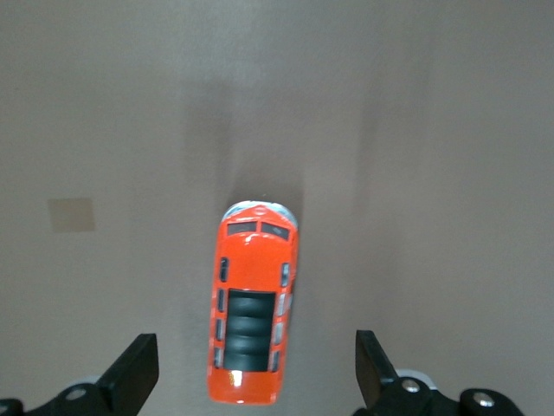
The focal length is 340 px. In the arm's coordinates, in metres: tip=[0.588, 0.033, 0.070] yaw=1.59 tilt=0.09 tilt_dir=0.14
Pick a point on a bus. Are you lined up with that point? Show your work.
Bus: pixel (252, 303)
Going straight down, the gripper lands at: (260, 313)
Gap right in the picture ≈ -0.005 m
Gap up in the picture ≈ 0.006 m
Picture right, in the arm's axes = (cos(yaw), sin(yaw)) = (cos(1.59), sin(1.59)) = (-0.019, 1.000)
Picture up, in the arm's axes = (-sin(yaw), cos(yaw)) = (-1.000, -0.019)
Move = gap right · picture right + gap up · picture up = -0.005 · (-0.019, 1.000) + 0.006 · (-1.000, -0.019) = (-0.006, -0.005) m
Target = tip + move = (0.588, 0.033) + (-0.006, -0.005) = (0.582, 0.028) m
Length of the move = √((-0.006)² + (-0.005)²) = 0.008 m
Lined up (within 0.02 m)? 0.008 < 0.02, so yes
